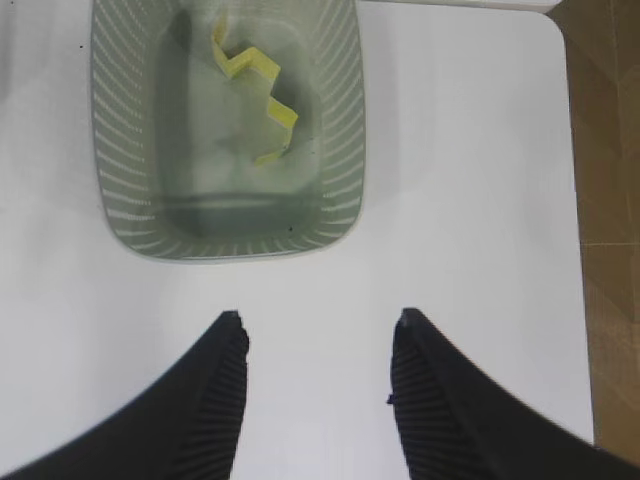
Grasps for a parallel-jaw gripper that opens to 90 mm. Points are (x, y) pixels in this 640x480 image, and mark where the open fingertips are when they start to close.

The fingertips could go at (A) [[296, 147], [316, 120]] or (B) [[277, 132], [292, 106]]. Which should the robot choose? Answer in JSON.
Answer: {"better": "B", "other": "slips"}

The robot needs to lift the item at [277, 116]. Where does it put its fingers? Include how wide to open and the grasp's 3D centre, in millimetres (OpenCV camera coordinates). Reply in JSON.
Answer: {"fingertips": [[271, 131], [289, 103]], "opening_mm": 26, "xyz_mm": [-31, -79, 372]}

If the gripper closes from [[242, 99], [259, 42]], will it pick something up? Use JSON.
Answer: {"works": true}

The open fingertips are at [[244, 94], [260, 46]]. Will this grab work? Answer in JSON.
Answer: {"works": true}

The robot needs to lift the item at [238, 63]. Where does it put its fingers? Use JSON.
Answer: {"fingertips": [[202, 65], [300, 75]]}

